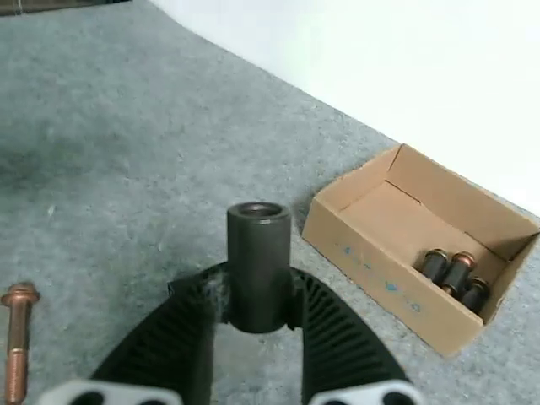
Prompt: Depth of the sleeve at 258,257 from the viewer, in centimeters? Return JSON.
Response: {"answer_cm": 11.2}

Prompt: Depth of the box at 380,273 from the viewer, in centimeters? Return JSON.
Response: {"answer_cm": 29.4}

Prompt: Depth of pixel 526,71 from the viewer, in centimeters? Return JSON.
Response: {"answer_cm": 39.5}

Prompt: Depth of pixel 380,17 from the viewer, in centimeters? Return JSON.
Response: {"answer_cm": 45.8}

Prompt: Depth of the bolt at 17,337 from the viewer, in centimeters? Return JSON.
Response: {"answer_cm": 23.5}

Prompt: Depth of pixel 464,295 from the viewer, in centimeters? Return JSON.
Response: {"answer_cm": 31.4}

